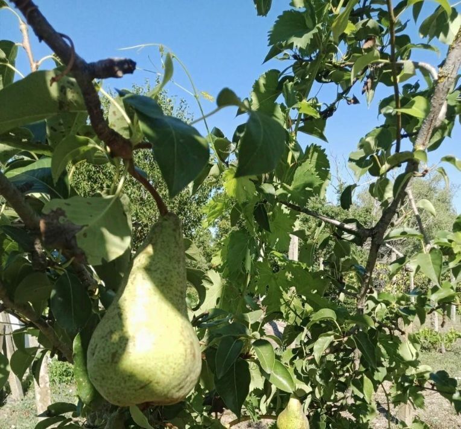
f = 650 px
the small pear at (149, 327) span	13.6 cm.
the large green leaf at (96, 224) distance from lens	42.5 cm.
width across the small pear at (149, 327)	6.9 cm.
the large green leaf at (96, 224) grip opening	4.1 cm.
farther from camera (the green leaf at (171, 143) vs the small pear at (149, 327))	The small pear.
